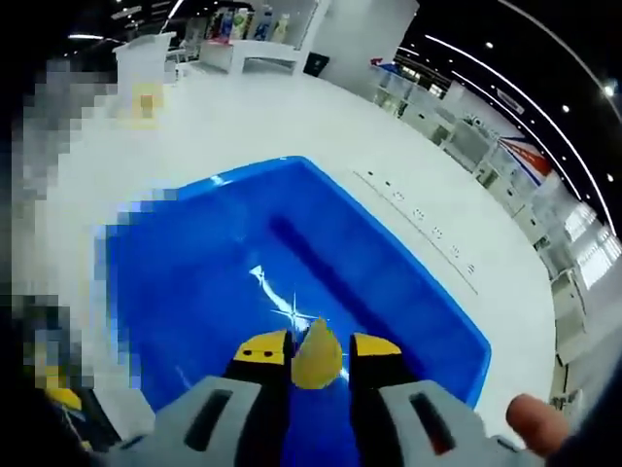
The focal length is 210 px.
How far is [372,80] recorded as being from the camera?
191.9 cm

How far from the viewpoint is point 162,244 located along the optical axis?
4.35 inches

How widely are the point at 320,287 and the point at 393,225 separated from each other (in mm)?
143

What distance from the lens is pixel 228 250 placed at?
169 mm

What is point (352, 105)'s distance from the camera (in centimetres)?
63.6

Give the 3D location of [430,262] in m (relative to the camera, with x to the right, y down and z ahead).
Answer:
(0.143, 0.037, 0.243)

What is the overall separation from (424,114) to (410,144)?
1677 millimetres

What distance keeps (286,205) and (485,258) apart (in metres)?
0.371

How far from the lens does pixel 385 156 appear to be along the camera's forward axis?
0.406 metres

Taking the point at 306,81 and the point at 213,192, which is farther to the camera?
the point at 306,81

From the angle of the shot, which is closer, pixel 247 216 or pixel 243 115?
pixel 247 216

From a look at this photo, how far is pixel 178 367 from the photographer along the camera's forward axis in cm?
9.6

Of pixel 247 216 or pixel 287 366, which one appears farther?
pixel 247 216

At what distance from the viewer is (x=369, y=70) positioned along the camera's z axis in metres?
1.858

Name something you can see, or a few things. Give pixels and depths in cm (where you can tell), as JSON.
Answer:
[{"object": "white table", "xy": [292, 126], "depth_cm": 36.7}, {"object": "blue box", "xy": [389, 272], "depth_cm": 13.8}, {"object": "chip", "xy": [316, 355]}]

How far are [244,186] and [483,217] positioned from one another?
1.819 ft

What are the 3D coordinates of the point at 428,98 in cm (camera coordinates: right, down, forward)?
(117.6, -149.4, 167.3)

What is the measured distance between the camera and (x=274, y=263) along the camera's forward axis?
0.178m
